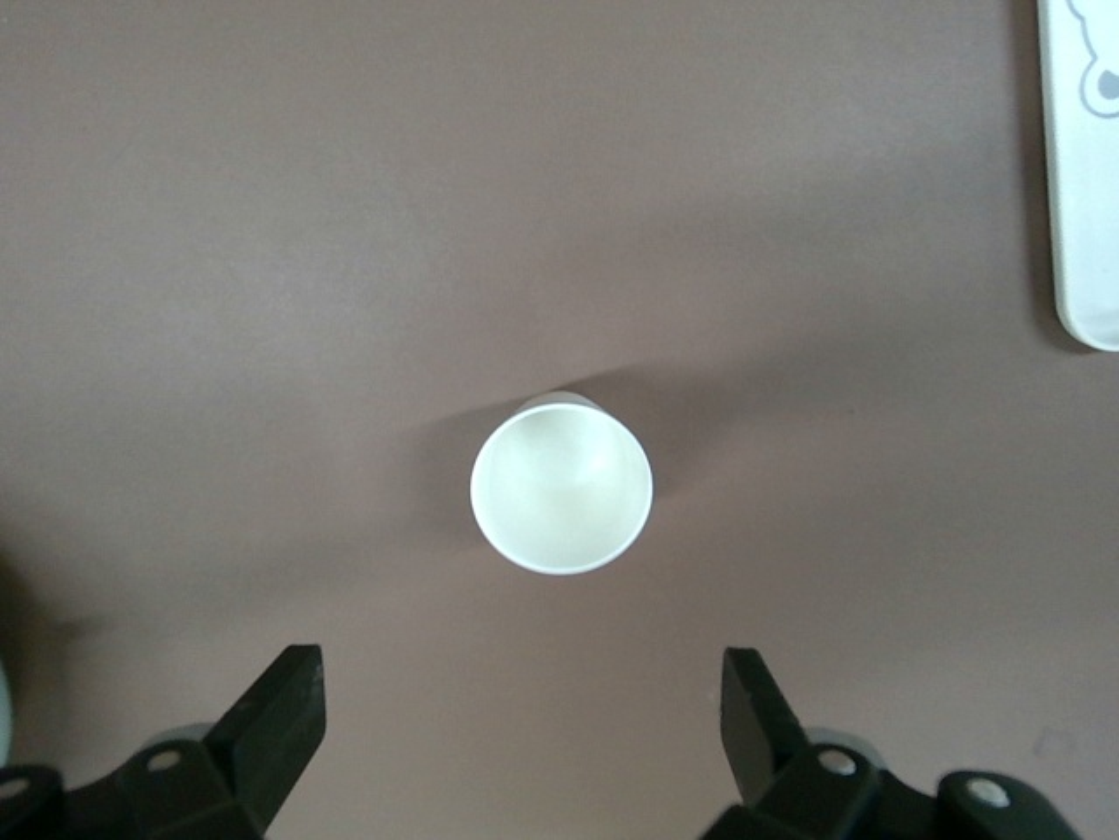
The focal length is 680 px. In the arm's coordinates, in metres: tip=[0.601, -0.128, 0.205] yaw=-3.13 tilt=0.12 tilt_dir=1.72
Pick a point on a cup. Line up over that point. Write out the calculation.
Cup: pixel (562, 480)
Where the gripper would land: (539, 463)
Gap right in the picture ≈ 0.012 m
Gap up in the picture ≈ -0.010 m
Picture right, in the arm's axes = (cos(yaw), sin(yaw)) = (cos(-3.13), sin(-3.13)) = (-1.000, -0.012)
Picture up, in the arm's axes = (-sin(yaw), cos(yaw)) = (0.012, -1.000)
Move = gap right · picture right + gap up · picture up = 0.012 · (-1.000, -0.012) + (-0.010) · (0.012, -1.000) = (-0.012, 0.010) m
New position = tip + move = (0.601, -0.128) + (-0.012, 0.010) = (0.589, -0.118) m
Distance to move = √((-0.012)² + 0.010²) = 0.016 m
Lined up before moving (within 0.02 m)? 0.016 < 0.02, so yes
